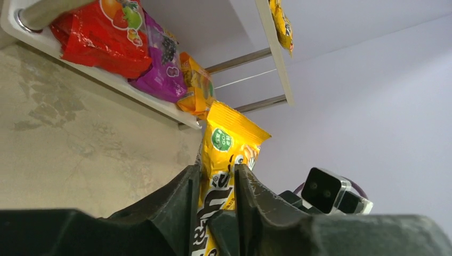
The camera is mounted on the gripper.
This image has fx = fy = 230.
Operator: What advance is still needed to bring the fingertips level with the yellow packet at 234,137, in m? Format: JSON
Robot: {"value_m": 0.018}
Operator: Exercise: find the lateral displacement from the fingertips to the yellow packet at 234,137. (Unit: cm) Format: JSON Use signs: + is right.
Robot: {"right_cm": 1.1}
